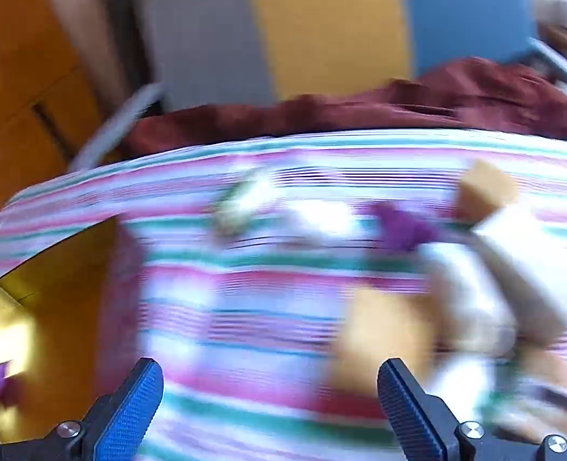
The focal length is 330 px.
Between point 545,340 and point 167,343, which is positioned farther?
point 167,343

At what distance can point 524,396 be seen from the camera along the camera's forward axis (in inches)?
5.79

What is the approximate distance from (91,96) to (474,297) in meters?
1.531

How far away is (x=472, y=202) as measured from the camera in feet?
0.858

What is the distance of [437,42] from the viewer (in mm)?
687

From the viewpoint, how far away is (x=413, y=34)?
0.692 metres

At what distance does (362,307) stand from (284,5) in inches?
32.73

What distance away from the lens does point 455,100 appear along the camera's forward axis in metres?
0.445

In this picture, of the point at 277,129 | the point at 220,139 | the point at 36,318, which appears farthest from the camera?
the point at 220,139

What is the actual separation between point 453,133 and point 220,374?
1.223ft

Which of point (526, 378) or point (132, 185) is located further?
point (132, 185)

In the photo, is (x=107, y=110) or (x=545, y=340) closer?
(x=545, y=340)

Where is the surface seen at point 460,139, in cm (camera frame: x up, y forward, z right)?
(11.6, 35.3, 21.3)

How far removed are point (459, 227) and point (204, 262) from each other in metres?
0.238

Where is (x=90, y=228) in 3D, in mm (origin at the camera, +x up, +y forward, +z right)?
(7, 313, -205)

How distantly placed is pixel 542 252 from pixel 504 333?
0.065 meters

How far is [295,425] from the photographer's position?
186 millimetres

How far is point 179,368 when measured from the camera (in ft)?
0.776

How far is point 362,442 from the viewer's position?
16.8cm

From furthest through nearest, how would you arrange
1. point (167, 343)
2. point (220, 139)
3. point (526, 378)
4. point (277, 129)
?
point (220, 139), point (277, 129), point (167, 343), point (526, 378)

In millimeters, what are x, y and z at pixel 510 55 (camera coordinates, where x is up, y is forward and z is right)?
(486, 637, 597)

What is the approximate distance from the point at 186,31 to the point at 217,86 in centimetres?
20.1

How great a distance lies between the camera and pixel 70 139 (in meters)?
1.087
